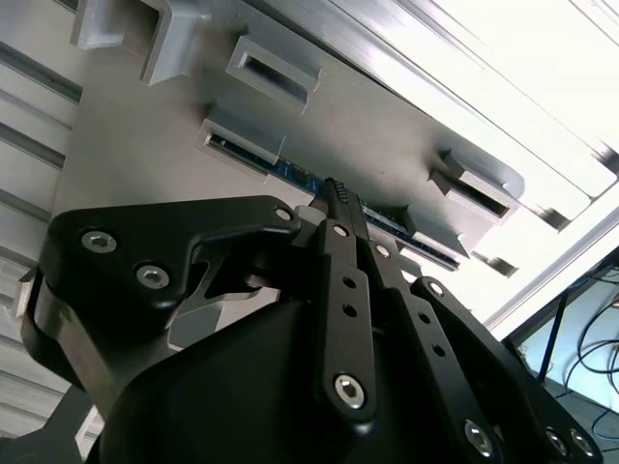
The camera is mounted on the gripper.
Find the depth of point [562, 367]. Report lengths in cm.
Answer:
About 127 centimetres.
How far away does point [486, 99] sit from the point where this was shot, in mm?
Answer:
About 182 millimetres.
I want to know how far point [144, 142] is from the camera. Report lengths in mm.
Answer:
About 191 millimetres.
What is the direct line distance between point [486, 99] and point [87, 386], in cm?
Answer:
About 19 centimetres.
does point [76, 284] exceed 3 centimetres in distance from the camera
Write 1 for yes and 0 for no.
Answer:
1
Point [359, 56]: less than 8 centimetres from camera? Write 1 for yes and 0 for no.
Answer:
0
